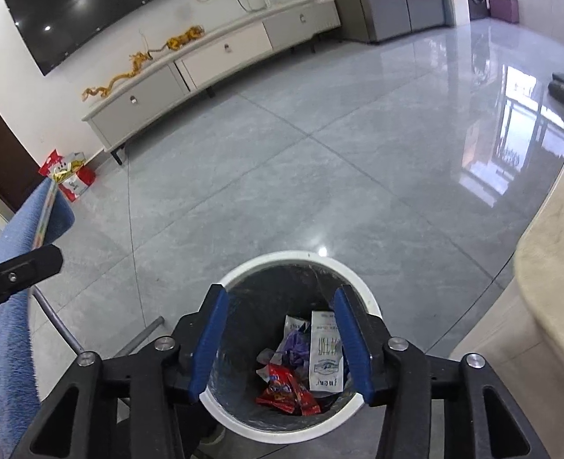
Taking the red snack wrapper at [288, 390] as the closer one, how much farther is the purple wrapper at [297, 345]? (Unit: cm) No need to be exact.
5
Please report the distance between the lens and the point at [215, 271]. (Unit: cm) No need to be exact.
73
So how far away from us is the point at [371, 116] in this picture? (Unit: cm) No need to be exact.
95
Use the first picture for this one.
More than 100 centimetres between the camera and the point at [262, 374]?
no
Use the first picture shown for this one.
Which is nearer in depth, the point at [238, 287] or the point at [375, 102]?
point at [238, 287]
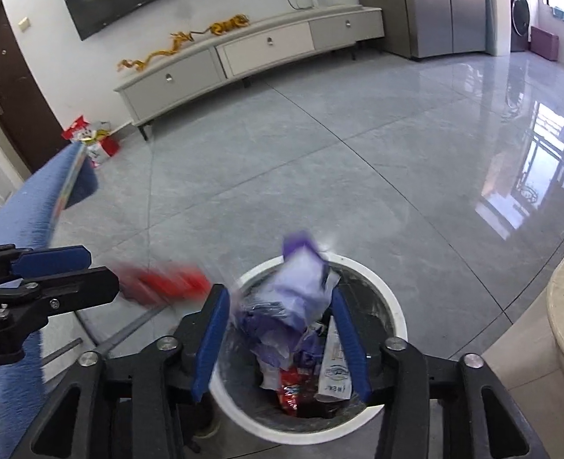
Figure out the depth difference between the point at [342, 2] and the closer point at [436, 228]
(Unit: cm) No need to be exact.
85
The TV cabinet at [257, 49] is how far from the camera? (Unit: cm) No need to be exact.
137
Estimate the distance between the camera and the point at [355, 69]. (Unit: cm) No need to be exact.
148
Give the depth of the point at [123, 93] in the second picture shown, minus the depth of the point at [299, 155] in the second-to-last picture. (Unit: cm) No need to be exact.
32
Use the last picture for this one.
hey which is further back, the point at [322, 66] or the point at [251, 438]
point at [322, 66]
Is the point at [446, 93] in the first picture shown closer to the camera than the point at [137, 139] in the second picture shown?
yes
